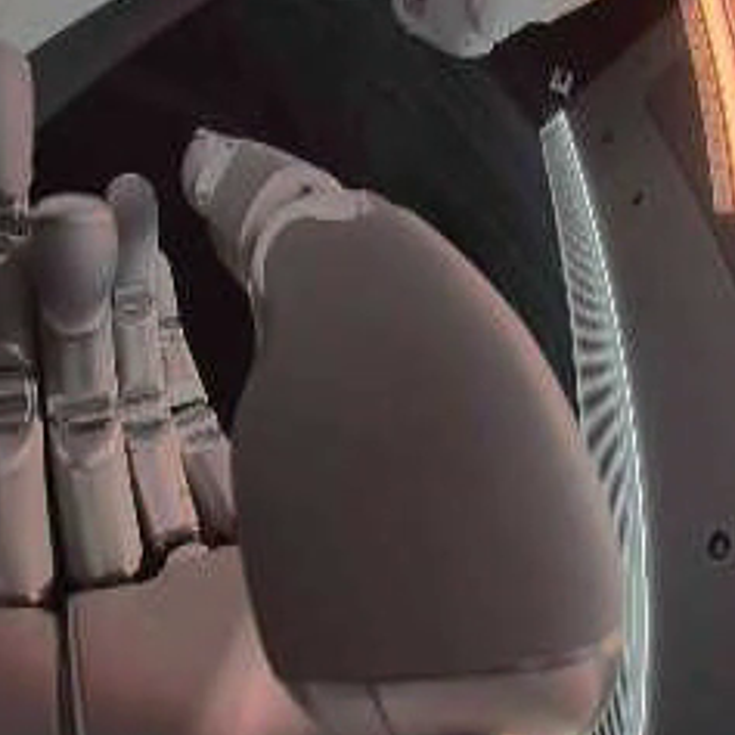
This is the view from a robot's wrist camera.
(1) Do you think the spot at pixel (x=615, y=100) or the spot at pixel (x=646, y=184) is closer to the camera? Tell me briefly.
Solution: The spot at pixel (x=646, y=184).
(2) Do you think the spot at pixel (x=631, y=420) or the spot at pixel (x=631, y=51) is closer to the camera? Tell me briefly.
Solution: The spot at pixel (x=631, y=420).
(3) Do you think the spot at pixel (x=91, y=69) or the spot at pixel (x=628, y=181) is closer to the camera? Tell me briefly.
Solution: The spot at pixel (x=91, y=69).
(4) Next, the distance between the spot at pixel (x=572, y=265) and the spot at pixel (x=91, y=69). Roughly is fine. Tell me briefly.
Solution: Around 2.2m.
